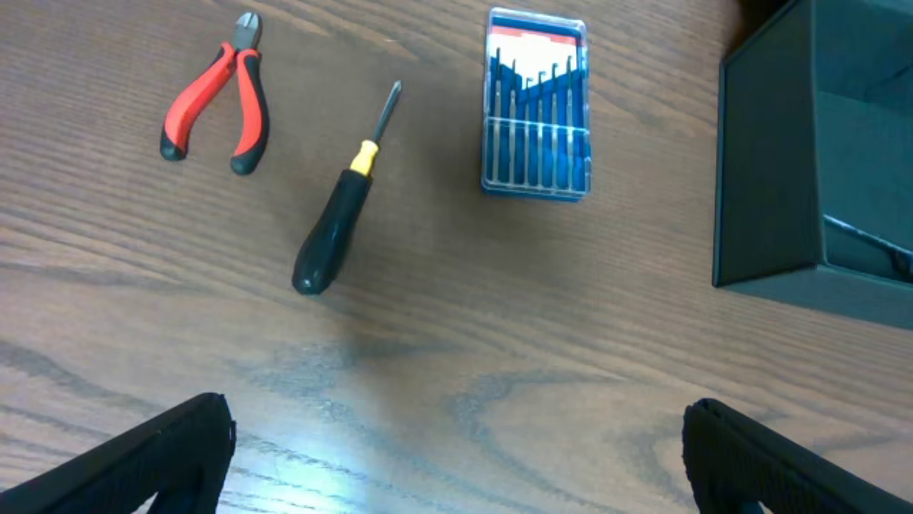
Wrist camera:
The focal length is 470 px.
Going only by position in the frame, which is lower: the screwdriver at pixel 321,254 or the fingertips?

the fingertips

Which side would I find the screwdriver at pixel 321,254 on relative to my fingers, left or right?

left

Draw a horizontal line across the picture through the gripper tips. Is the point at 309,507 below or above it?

below

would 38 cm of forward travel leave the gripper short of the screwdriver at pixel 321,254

no

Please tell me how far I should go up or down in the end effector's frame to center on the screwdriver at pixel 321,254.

4.1 cm down

